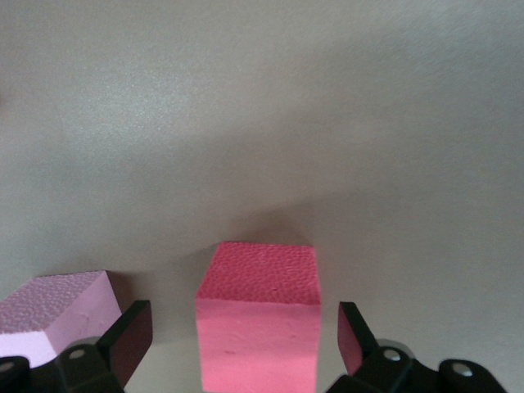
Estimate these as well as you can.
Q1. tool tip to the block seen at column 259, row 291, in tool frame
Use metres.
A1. right 0.008 m, up 0.018 m, back 0.007 m

